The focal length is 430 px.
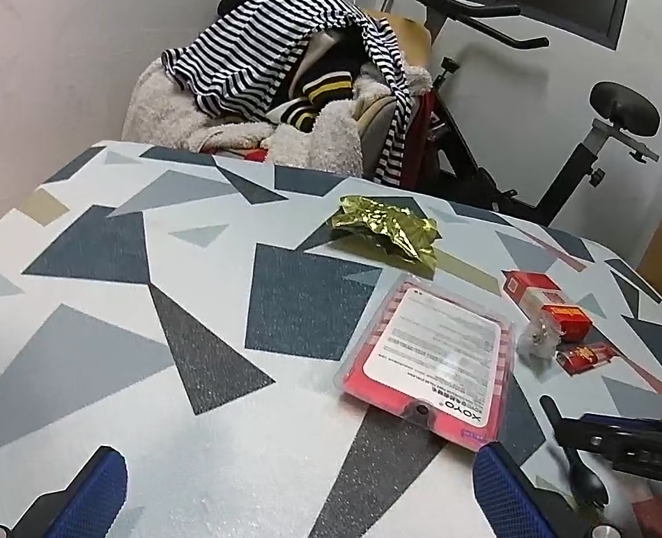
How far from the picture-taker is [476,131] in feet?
4.67

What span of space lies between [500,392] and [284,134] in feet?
2.24

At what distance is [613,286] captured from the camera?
21.67 inches

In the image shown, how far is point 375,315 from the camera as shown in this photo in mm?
337

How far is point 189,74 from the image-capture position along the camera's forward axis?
0.85 metres

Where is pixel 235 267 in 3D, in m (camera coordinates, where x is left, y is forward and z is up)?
(0.080, 0.356, 0.002)

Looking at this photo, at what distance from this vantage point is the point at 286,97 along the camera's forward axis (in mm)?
863

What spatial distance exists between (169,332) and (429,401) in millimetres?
174

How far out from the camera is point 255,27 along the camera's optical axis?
2.774 ft

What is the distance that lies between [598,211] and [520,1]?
2.707ft

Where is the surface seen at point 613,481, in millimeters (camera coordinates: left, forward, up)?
(-207, 229, -141)

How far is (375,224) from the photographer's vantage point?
16.68 inches

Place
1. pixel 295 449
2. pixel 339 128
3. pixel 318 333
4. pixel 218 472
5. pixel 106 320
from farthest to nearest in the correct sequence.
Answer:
pixel 339 128
pixel 318 333
pixel 106 320
pixel 295 449
pixel 218 472

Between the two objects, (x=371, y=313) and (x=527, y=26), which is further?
(x=527, y=26)

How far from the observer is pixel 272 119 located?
2.848 feet

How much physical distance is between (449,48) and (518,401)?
147.3 centimetres

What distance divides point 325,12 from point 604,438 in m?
0.91

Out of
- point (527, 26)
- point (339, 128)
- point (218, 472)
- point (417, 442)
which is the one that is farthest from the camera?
point (527, 26)

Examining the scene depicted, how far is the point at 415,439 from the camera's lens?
0.776ft

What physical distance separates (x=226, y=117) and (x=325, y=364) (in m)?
0.77

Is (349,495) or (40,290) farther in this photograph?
(40,290)

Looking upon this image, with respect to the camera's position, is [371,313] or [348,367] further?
[371,313]

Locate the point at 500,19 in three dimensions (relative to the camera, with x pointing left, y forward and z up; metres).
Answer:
(-0.604, 1.239, 0.892)
